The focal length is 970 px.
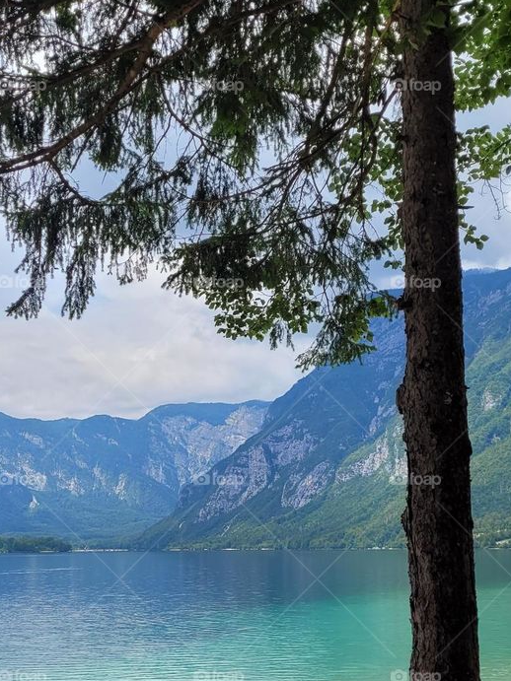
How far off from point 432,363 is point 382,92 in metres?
2.40

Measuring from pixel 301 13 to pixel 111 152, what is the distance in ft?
4.11

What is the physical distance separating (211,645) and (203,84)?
112 ft

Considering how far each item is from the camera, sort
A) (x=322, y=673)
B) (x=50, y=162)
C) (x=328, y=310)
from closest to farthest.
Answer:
(x=50, y=162) → (x=328, y=310) → (x=322, y=673)

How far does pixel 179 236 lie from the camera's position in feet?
19.7

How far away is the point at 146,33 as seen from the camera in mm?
5046

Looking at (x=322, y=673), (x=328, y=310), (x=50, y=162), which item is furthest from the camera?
(x=322, y=673)

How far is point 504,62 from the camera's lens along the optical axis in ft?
19.1

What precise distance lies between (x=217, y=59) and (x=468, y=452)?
2686mm

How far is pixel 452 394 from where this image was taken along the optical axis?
407 centimetres

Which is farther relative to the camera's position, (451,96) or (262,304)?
(262,304)

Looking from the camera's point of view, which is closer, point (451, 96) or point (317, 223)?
point (451, 96)

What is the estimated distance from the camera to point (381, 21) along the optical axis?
5680mm

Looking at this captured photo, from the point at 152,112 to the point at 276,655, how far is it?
100 ft

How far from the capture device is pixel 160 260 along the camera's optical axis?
5971 mm

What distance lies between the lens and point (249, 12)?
528cm

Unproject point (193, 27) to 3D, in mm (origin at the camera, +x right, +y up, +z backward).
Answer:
(-331, 1644, -5271)

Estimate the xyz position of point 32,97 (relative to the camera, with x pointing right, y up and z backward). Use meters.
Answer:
(-1.17, 1.27, -5.14)

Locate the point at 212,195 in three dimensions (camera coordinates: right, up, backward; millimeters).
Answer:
(-263, 868, -5956)

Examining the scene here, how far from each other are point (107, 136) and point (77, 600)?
207 ft

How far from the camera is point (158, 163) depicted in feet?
18.8

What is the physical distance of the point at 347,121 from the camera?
5819 mm

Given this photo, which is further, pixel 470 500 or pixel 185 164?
pixel 185 164
